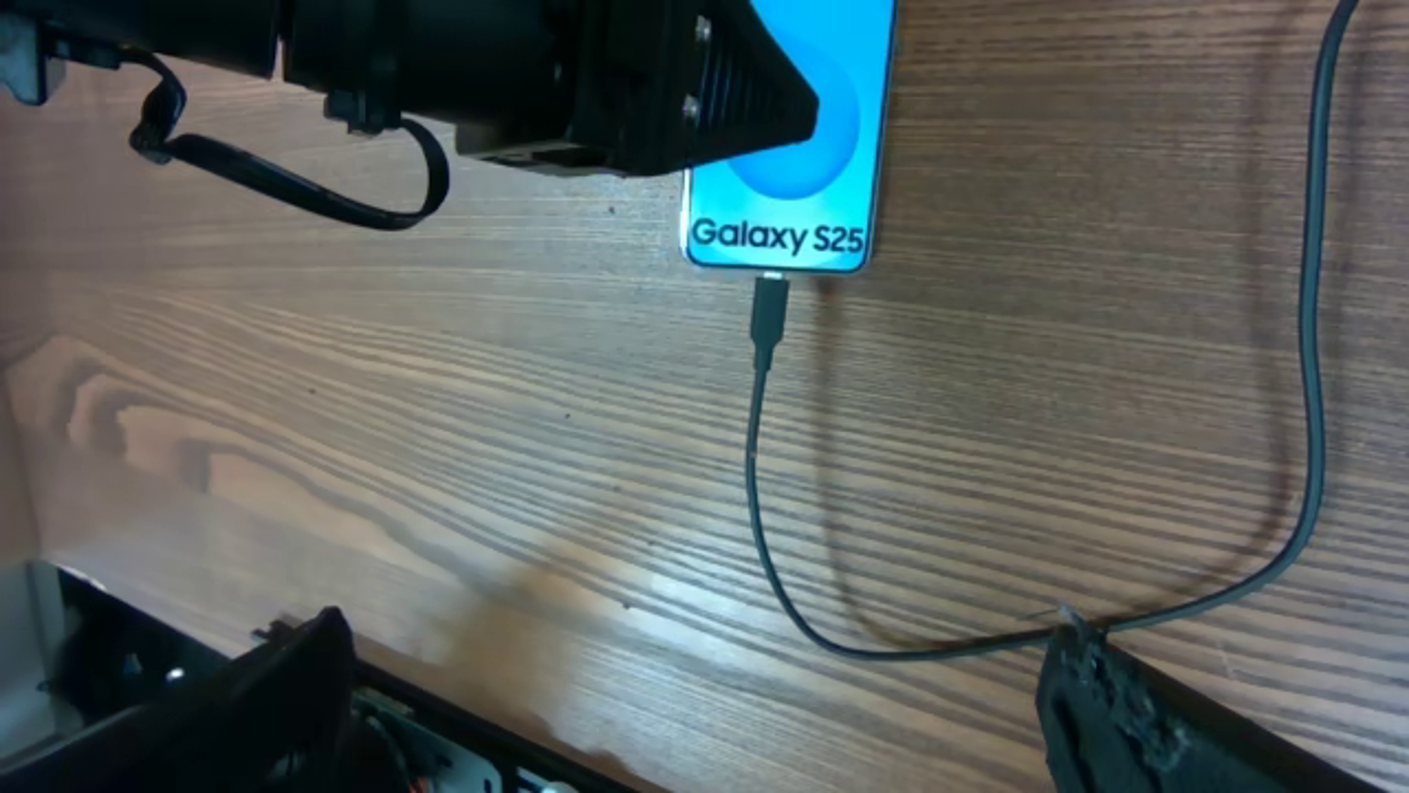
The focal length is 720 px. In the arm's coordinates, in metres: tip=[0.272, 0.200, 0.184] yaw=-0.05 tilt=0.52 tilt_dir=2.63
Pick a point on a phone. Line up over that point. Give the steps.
Phone: at (780, 201)
Going straight down, the gripper lands at: (937, 394)
Error right in the image ≈ -0.058 m
Error up in the image ≈ 0.069 m
Image right, in the arm's axes = (cos(yaw), sin(yaw)) = (cos(-0.05), sin(-0.05)) = (0.999, -0.050)
Image up, in the arm's axes = (-sin(yaw), cos(yaw)) = (0.050, 0.999)
Move = error right × image right + error up × image up = -0.058 × (0.999, -0.050) + 0.069 × (0.050, 0.999) = (-0.054, 0.072) m
Goal = tip + move = (0.272, 0.200) + (-0.054, 0.072) = (0.218, 0.272) m
Distance to move = √((-0.054)² + 0.072²) = 0.090 m
Already lined up (within 0.02 m)? 0.090 ≥ 0.02, so no
